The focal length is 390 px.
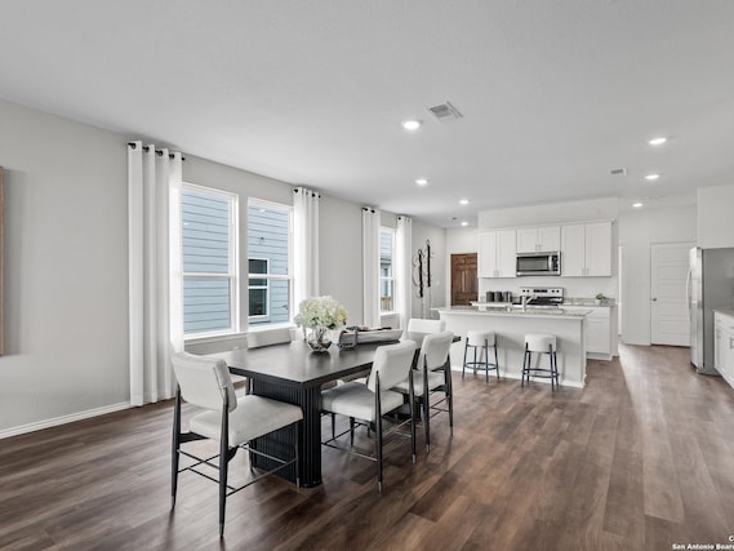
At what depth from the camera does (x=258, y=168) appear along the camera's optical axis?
5118mm

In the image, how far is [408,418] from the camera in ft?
11.7

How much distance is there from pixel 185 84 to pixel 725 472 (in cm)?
465

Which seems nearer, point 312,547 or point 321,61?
point 312,547

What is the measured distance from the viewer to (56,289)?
353 centimetres

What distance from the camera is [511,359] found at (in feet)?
17.3

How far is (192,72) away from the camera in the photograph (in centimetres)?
279

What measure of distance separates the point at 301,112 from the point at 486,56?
1.61m

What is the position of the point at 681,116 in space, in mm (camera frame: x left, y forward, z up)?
(-2763, 3440, 1391)

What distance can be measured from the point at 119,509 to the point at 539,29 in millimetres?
3648

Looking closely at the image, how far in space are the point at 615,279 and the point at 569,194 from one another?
1.70 meters

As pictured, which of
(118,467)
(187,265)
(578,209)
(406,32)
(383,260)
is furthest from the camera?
(383,260)

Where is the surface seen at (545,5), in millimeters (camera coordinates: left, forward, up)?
(-938, 2070, 1419)

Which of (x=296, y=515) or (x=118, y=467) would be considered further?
(x=118, y=467)

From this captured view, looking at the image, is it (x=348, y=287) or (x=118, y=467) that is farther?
(x=348, y=287)

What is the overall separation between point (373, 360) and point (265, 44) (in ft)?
6.89

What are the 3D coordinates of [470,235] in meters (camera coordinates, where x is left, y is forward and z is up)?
(-2.62, 9.97, 1.01)

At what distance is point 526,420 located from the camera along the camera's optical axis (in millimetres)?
3641

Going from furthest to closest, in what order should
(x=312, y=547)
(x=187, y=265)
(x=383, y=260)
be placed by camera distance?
1. (x=383, y=260)
2. (x=187, y=265)
3. (x=312, y=547)

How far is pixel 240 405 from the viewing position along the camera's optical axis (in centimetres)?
248

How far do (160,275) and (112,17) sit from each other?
101 inches

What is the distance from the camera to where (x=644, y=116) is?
3.44m

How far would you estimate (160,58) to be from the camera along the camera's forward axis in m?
2.61
